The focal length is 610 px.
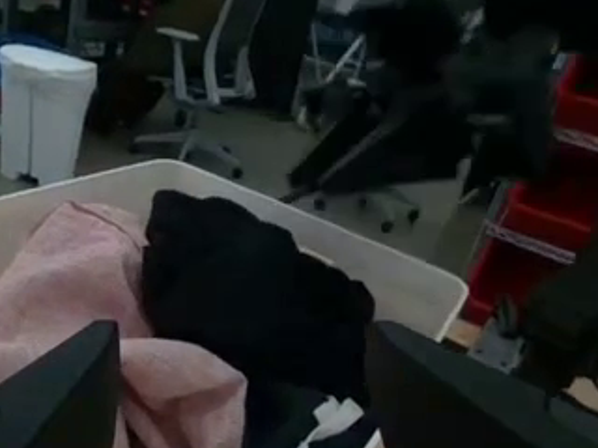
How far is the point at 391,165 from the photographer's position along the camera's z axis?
373mm

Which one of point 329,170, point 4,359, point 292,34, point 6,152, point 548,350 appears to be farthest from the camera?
point 292,34

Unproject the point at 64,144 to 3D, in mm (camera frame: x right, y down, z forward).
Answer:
(-1094, -375, 2700)

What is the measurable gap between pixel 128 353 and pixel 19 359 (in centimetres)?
5.5

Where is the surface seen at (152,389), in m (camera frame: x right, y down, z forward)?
(-0.077, 0.087, 0.308)

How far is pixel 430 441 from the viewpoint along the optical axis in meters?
0.087

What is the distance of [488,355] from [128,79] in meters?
3.064

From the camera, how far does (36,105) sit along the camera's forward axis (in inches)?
102.72

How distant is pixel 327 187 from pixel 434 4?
12.0 cm

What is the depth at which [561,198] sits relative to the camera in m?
2.114

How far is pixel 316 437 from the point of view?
0.332 metres

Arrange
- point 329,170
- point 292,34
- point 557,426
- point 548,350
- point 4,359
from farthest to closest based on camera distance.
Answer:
point 292,34, point 548,350, point 329,170, point 4,359, point 557,426

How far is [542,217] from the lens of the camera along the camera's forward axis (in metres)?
2.045

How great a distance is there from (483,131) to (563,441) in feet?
1.003

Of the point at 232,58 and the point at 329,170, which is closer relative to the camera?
the point at 329,170

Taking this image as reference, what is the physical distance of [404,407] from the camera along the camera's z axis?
0.094 meters

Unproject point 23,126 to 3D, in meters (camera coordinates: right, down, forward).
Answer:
(-1.273, -0.460, 2.642)

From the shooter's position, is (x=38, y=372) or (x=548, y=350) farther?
(x=548, y=350)

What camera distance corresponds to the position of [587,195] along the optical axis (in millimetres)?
2136

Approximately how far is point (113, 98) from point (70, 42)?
1.280ft

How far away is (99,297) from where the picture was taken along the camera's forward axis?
13.36 inches

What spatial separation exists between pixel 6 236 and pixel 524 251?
2028 millimetres

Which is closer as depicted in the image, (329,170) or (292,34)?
(329,170)
